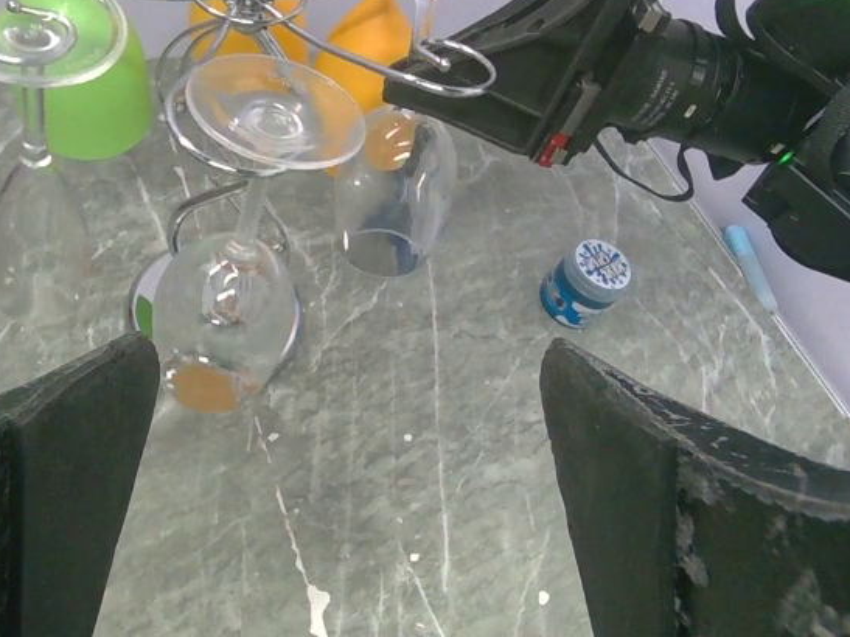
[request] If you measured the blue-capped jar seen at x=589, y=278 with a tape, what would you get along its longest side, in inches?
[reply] approx. 4in
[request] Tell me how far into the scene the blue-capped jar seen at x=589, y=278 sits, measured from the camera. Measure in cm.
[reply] approx. 62cm
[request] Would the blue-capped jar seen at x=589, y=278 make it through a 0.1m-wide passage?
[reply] yes
